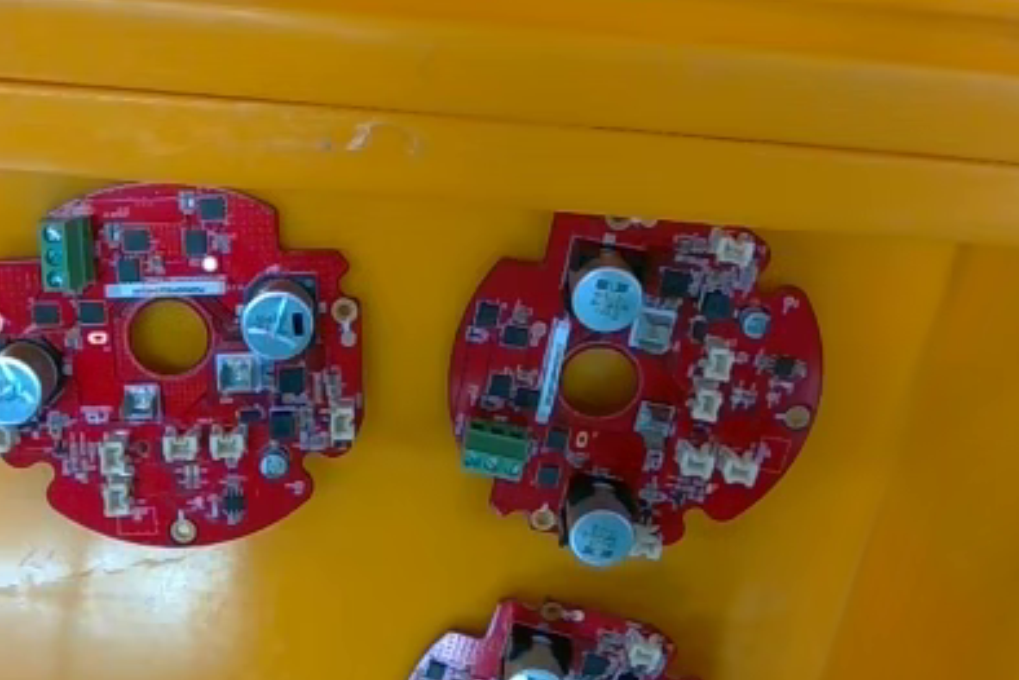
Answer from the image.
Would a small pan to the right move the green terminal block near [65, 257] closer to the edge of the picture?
yes
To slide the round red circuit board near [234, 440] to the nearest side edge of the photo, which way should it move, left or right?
left
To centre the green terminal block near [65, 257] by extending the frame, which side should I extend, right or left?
left
